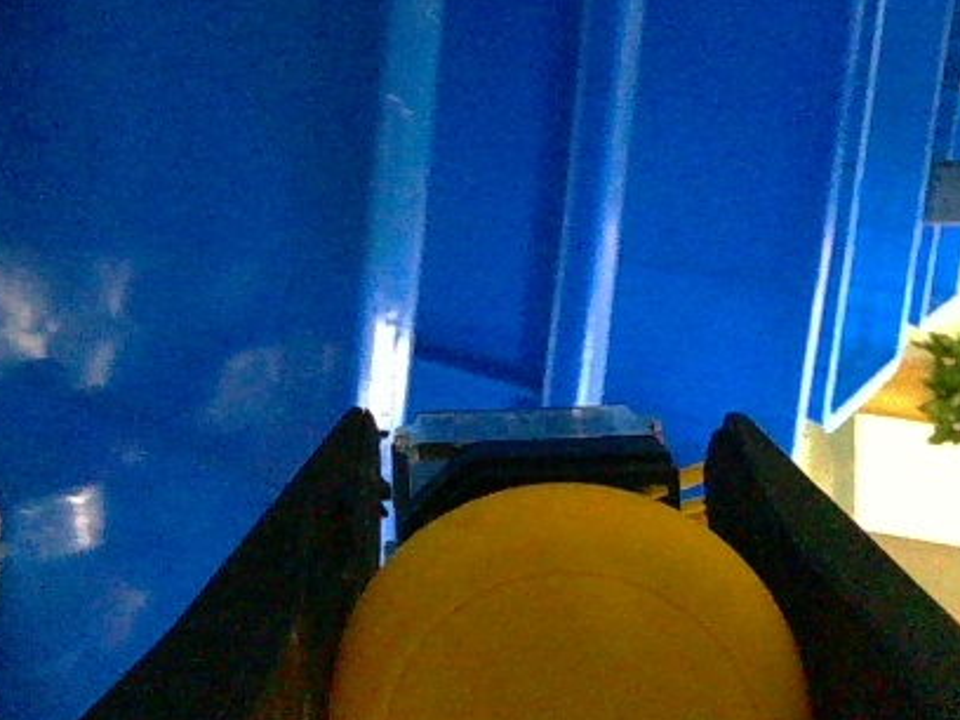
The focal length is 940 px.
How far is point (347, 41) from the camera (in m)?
0.20
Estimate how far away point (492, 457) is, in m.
0.09
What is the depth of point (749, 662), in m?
0.07
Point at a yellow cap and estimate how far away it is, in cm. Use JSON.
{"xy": [570, 655], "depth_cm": 6.7}
